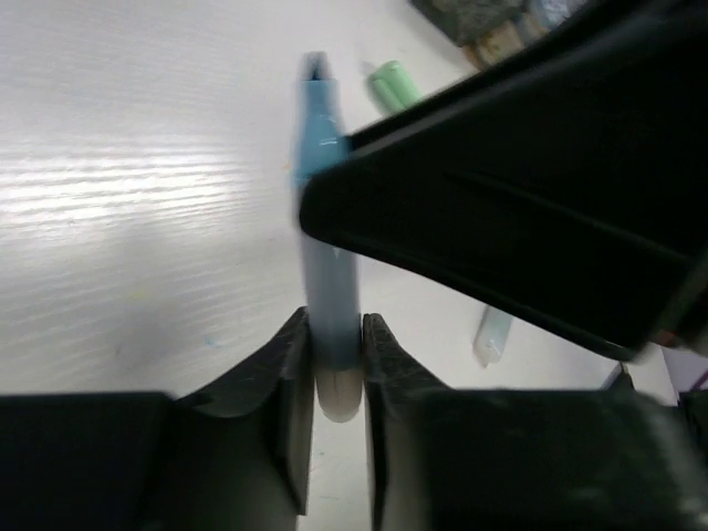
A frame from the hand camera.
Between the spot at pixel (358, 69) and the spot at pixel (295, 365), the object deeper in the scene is the spot at pixel (358, 69).
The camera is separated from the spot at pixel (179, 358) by seventeen centimetres.
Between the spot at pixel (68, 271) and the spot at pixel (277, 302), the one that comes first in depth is the spot at pixel (68, 271).
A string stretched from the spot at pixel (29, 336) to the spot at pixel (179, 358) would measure five centimetres.
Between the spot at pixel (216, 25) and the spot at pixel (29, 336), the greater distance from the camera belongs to the spot at pixel (216, 25).
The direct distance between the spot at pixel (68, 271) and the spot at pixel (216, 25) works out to fourteen centimetres.
